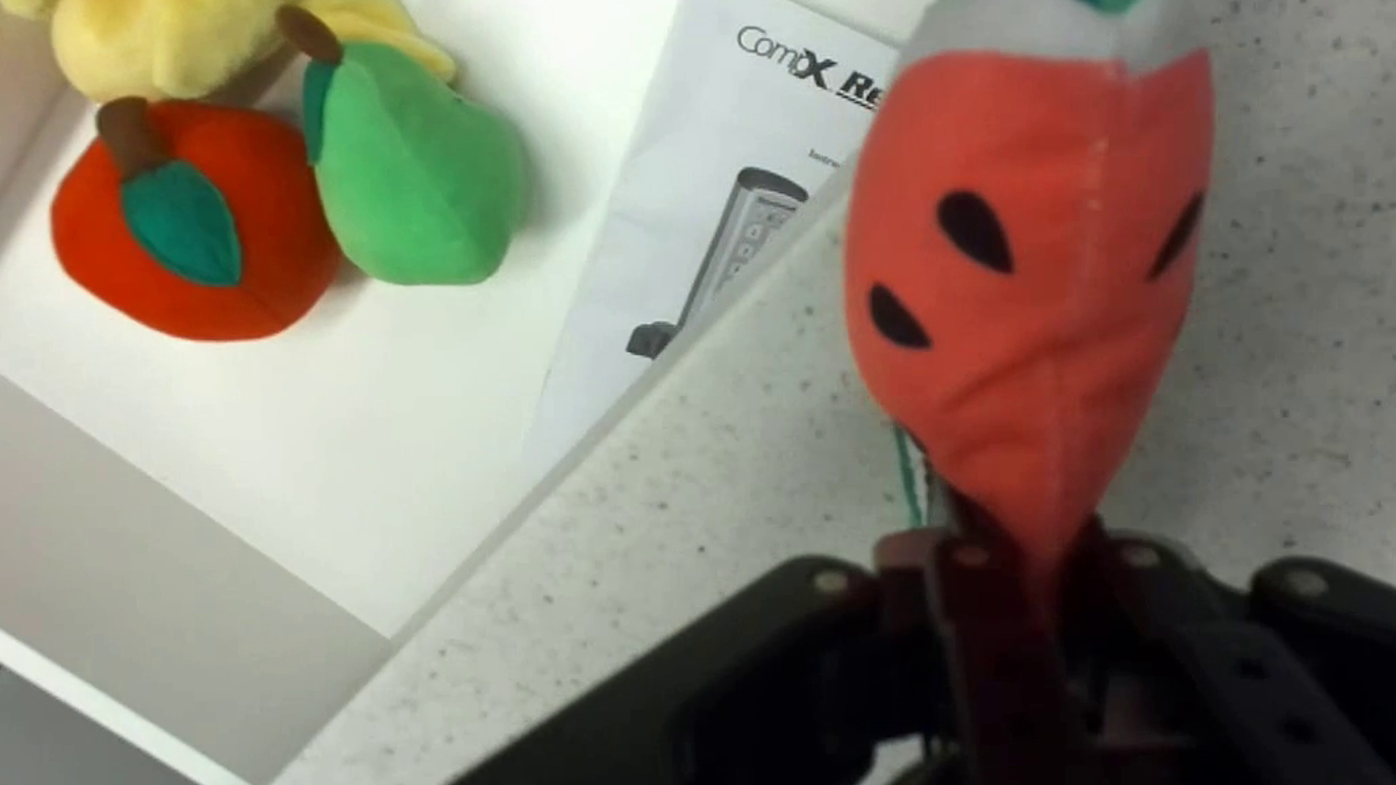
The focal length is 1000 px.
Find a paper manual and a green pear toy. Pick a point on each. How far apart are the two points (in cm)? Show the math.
Paper manual: pixel (770, 80), depth ≈ 33.6 cm
Green pear toy: pixel (414, 151), depth ≈ 30.6 cm
Difference across the image ≈ 11.2 cm
Depth difference = 33.6 - 30.6 = 3.0 cm
Distance = sqrt(difference across the image^2 + depth difference^2) = sqrt(11.2^2 + 3.0^2) = 11.6 cm
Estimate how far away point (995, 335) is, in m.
0.127
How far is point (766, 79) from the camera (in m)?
0.336
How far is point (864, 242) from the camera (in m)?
0.136
